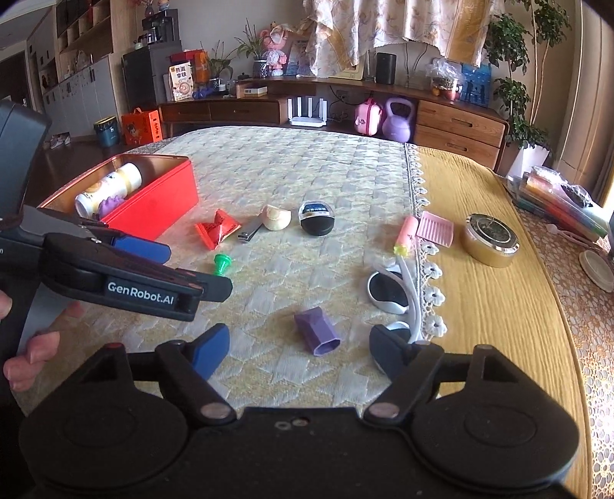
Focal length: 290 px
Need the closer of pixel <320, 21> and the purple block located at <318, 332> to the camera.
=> The purple block located at <318, 332>
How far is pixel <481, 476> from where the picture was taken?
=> About 0.032 m
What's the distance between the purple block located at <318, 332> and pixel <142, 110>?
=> About 2.718 m
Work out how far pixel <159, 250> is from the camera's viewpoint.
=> About 0.208 m
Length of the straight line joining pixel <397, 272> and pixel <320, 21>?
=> About 1.734 m
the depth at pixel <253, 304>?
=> About 0.233 m
